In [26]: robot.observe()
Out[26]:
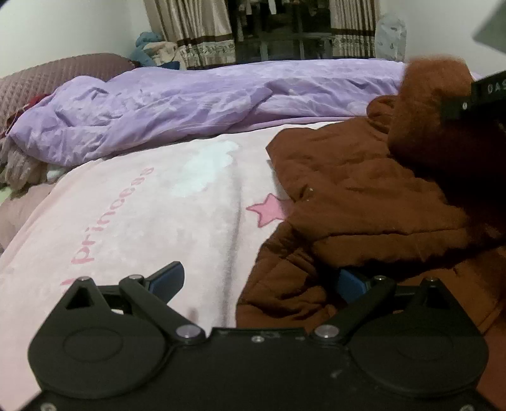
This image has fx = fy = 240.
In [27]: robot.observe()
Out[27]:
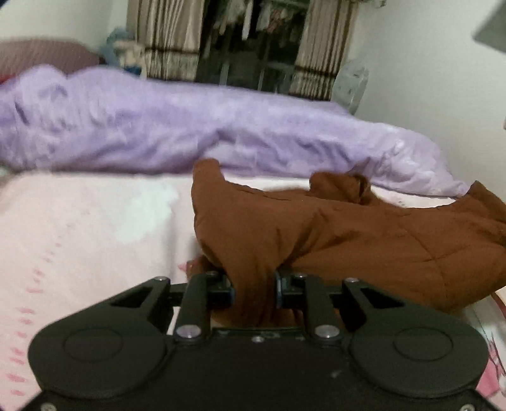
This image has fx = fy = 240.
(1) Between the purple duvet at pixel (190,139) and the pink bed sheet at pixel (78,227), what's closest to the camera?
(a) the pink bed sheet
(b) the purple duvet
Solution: a
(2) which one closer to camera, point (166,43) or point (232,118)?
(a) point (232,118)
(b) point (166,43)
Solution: a
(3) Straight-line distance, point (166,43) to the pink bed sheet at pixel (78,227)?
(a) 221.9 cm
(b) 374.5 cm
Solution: a
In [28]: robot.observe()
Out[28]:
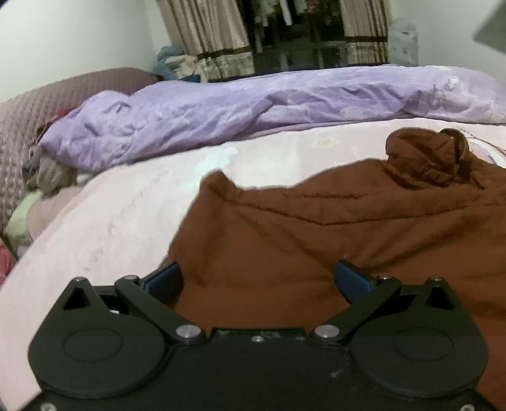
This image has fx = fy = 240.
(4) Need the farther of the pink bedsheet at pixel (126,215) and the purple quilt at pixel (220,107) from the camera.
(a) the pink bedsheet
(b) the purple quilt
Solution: b
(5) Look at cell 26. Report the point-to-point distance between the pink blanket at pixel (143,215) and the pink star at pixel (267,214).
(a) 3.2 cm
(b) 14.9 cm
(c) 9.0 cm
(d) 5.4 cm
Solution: b
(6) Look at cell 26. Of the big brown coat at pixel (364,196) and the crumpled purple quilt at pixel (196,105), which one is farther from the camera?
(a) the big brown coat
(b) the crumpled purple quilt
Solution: b
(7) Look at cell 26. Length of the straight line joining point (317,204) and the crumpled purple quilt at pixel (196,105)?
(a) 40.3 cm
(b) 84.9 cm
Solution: a
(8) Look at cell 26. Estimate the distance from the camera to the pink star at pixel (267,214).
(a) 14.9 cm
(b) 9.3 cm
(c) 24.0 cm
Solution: c
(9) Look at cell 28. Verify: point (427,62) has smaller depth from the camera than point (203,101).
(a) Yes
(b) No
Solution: b
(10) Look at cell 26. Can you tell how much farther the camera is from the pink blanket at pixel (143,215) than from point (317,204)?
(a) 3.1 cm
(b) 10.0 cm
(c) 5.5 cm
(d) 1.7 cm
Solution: b
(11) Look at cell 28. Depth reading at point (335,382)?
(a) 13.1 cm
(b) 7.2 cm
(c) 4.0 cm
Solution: c
